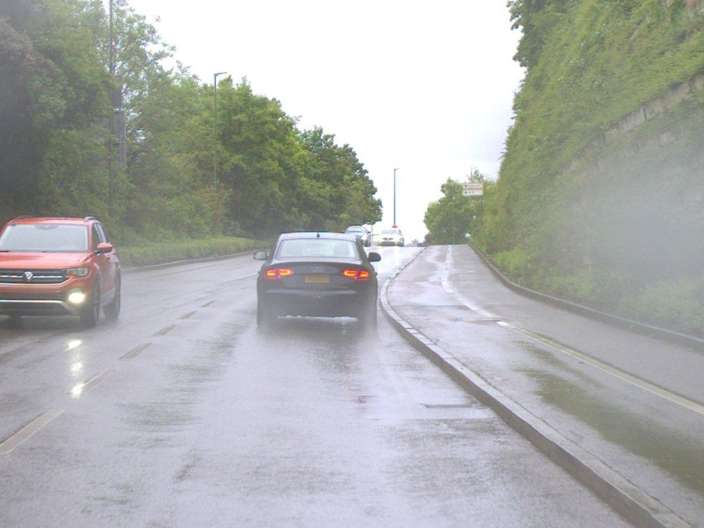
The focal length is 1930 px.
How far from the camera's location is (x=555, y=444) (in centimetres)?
1321

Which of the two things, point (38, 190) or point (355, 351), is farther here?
point (38, 190)

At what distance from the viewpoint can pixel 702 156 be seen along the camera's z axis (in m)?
26.5

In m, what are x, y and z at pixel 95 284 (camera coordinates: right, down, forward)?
(-3.70, 0.30, 27.79)

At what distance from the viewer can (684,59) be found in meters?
33.4

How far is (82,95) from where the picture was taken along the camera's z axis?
133 ft

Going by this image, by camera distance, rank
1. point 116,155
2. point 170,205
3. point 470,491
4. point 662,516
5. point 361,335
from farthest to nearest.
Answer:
point 170,205, point 116,155, point 361,335, point 470,491, point 662,516

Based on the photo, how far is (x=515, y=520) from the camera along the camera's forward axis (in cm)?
1029

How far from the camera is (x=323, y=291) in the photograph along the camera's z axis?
88.4 feet

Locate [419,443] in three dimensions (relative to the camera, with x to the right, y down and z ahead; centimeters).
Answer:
(49, 129, 1402)

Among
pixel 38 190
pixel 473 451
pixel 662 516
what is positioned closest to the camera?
pixel 662 516

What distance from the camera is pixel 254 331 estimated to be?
27136 millimetres

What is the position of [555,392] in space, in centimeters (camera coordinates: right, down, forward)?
(178, 111, 1693)

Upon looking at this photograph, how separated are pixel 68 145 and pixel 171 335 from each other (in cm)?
2047

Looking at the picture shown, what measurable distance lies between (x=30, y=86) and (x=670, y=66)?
41.3 feet

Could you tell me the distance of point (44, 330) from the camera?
27.1 m

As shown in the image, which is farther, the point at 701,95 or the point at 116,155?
the point at 116,155

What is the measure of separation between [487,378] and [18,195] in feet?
87.6

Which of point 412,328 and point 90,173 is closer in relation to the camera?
point 412,328

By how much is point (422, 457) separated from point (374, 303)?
14112 mm

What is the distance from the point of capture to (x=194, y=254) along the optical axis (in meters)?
67.2

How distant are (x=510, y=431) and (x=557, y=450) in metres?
2.06

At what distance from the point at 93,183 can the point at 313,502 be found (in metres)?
42.5
